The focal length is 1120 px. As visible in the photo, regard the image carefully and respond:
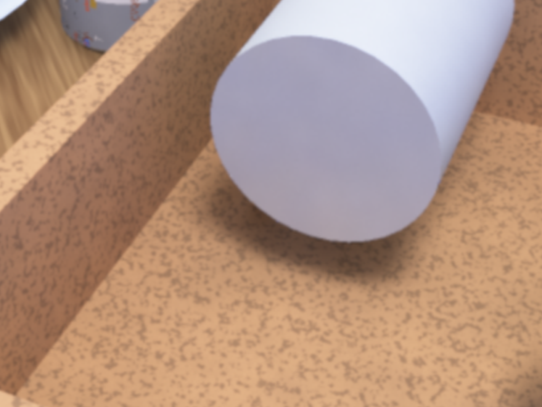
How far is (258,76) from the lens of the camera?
35.3 centimetres

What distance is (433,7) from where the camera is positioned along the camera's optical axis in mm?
365

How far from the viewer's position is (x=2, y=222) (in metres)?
0.319

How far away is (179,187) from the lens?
0.444 metres

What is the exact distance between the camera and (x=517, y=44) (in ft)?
1.535

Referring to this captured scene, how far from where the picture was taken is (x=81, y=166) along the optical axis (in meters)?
0.359

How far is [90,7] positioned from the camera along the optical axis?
50.8cm

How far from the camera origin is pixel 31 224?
13.24 inches

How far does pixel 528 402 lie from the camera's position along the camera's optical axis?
365 mm

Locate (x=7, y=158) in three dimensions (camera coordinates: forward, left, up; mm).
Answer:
(336, 80, 14)

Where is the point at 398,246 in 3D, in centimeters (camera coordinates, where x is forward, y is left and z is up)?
(42.1, -4.7, -1.6)
